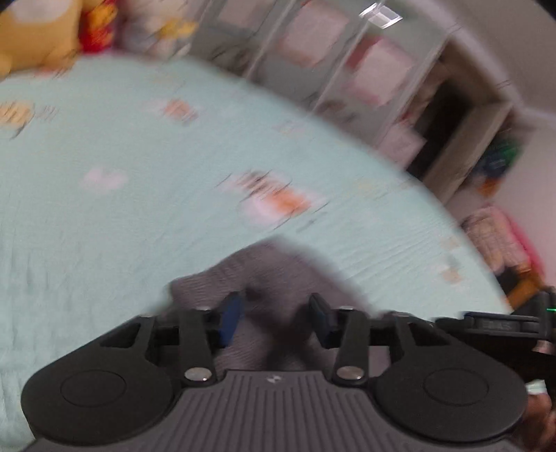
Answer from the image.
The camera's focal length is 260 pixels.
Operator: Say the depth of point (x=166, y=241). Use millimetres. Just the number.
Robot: 221
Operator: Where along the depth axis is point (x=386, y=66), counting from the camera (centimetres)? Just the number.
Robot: 180.1
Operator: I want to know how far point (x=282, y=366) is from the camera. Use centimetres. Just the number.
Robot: 12.4
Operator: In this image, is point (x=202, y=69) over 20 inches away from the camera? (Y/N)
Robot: Y.
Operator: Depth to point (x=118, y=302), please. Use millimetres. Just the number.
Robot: 156
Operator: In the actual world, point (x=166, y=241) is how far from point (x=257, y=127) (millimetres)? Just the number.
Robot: 513
